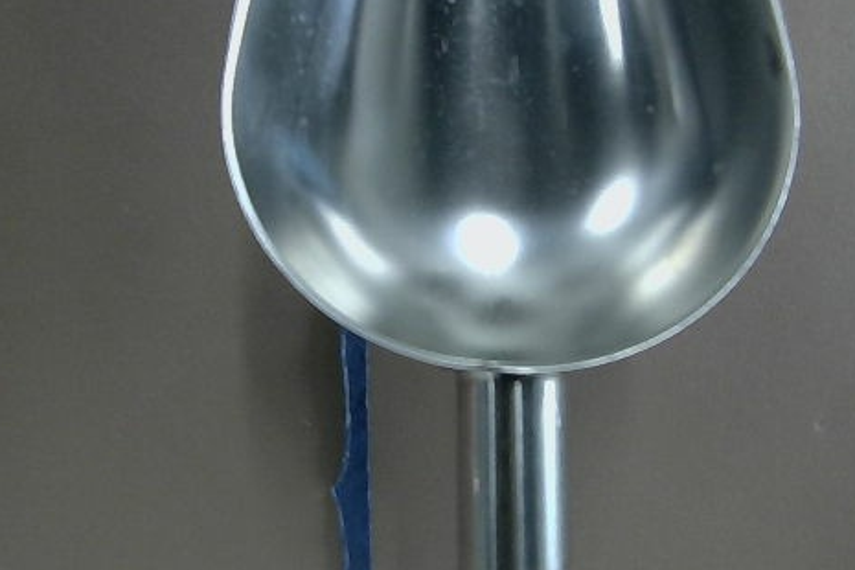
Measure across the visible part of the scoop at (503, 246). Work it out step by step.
Physical size ≈ 7.8 cm
Endpoints: (263, 246), (762, 246)
Size in the image = 762 - 263 = 499 px
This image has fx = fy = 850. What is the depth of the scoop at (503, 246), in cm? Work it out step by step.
Depth = focal length × physical size / size in the image = 850 × 7.8 / 499 = 13.3 cm
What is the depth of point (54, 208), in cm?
21.5
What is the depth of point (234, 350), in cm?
21.9
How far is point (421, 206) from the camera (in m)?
0.133
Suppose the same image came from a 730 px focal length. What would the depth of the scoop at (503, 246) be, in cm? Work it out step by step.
Depth = focal length × physical size / size in the image = 730 × 7.8 / 499 = 11.4 cm
